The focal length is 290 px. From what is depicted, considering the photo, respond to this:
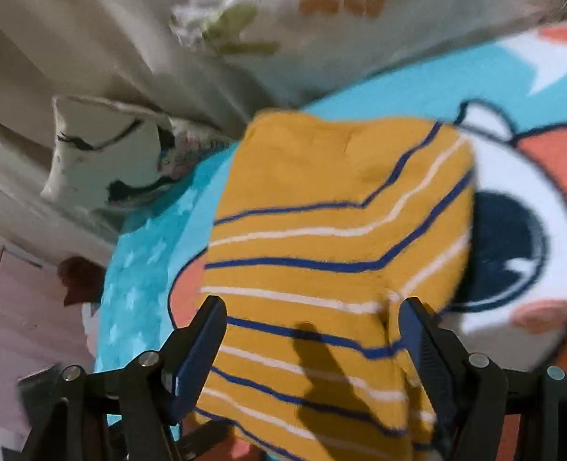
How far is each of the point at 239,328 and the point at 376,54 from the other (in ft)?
0.944

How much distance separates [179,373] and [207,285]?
0.552ft

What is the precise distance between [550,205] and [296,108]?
332 mm

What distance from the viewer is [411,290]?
13.3cm

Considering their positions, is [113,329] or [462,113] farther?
[113,329]

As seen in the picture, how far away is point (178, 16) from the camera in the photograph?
0.804 ft

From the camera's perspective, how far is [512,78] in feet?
0.546

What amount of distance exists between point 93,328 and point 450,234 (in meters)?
1.655

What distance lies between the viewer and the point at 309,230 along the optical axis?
0.597ft

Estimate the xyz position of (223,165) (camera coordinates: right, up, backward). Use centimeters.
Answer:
(-9.1, 9.6, -42.3)

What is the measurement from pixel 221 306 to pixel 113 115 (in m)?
0.370

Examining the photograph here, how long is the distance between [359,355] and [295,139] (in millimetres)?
200

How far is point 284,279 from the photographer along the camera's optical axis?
0.176 metres

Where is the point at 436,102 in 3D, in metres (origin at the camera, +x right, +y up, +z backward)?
(0.135, 0.114, -0.215)

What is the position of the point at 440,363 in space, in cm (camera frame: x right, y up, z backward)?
(4.5, -4.0, -7.0)

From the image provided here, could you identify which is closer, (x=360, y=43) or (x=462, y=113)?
(x=462, y=113)

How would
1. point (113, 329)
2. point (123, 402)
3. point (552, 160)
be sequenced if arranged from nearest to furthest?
1. point (123, 402)
2. point (552, 160)
3. point (113, 329)

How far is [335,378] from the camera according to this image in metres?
0.137

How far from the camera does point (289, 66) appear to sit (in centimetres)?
29.4

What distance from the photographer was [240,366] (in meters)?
0.179

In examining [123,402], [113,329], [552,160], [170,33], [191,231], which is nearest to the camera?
[123,402]

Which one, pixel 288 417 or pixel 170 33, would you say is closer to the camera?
pixel 288 417

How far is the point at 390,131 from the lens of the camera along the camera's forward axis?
18.1cm
